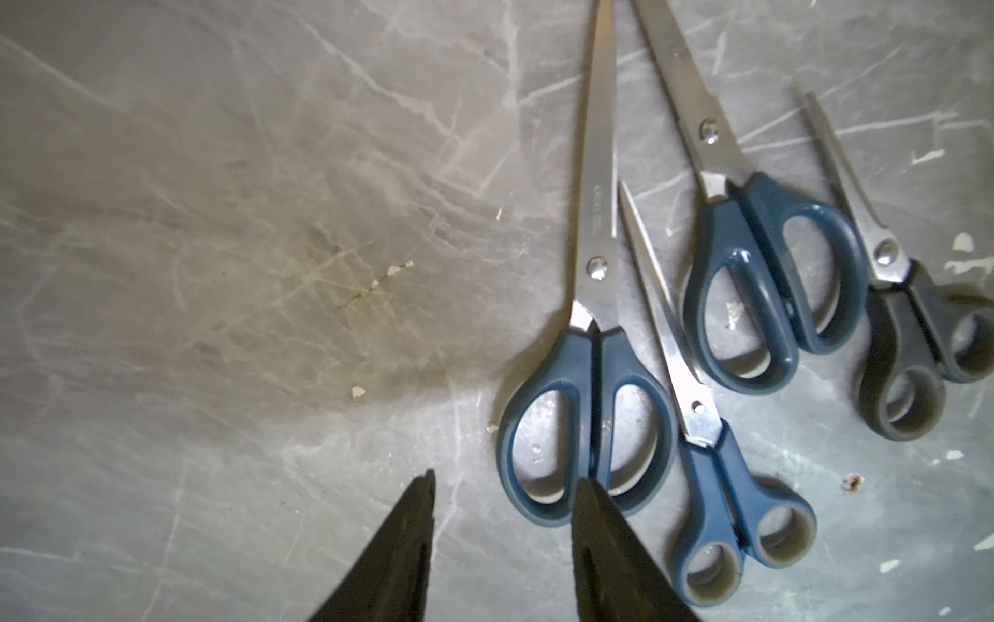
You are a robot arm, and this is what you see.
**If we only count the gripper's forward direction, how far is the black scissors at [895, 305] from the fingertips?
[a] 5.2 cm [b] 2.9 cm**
a

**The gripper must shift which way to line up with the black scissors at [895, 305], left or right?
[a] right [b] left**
a

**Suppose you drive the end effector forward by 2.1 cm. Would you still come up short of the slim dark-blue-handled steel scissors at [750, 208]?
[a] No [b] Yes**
b

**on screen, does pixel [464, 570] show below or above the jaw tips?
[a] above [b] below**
b

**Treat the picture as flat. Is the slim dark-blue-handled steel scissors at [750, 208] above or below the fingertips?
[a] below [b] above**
b

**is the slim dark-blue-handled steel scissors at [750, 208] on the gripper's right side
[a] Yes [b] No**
a

